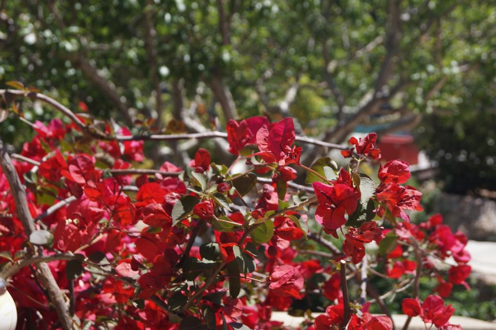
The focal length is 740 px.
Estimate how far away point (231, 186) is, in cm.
73.0
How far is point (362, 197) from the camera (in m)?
0.61
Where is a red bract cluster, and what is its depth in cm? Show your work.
Position in the image: (429, 310)
Opposite edges: (401, 303), (460, 328)
Apparent size = √((460 - 401)² + (328 - 303)²) = 64 px
Physical size ≈ 6.5 cm
Distance = focal length × physical size / apparent size = 740 × 6.5 / 64 = 75.2 cm
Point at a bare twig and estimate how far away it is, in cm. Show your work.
Position in the image: (364, 280)
Opposite edges: (363, 305), (365, 253)
Apparent size = √((365 - 363)² + (305 - 253)²) = 52 px
Physical size ≈ 5.9 cm
Distance = focal length × physical size / apparent size = 740 × 5.9 / 52 = 84.0 cm
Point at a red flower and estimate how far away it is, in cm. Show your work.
Position in the image: (333, 204)
Opposite edges: (328, 228), (339, 183)
Apparent size = √((339 - 328)² + (228 - 183)²) = 46 px
Physical size ≈ 3.8 cm
Distance = focal length × physical size / apparent size = 740 × 3.8 / 46 = 61.1 cm
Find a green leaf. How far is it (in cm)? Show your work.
Position in the image: (322, 170)
Opposite edges: (305, 181), (335, 162)
Apparent size = √((335 - 305)² + (181 - 162)²) = 36 px
Physical size ≈ 3.1 cm
Distance = focal length × physical size / apparent size = 740 × 3.1 / 36 = 63.7 cm
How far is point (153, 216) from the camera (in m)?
0.67
